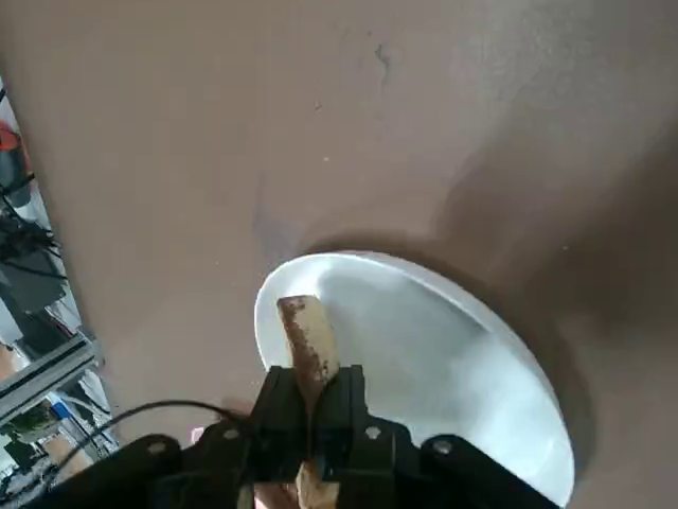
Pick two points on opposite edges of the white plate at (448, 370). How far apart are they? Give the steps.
Actual size ≈ 15.6 cm
Edge pixels: (267, 278), (564, 429)
Size in the image = √((564 − 267)² + (429 − 278)²) = 333 px
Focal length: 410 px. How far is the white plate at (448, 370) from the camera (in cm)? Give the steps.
Distance = focal length × actual size / size in the image = 410 × 15.6 / 333 = 19.2 cm
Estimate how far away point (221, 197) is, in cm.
24.8
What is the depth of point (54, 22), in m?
0.262
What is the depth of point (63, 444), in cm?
203.0
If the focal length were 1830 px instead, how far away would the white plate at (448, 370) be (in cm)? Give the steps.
Distance = focal length × actual size / size in the image = 1830 × 15.6 / 333 = 85.7 cm
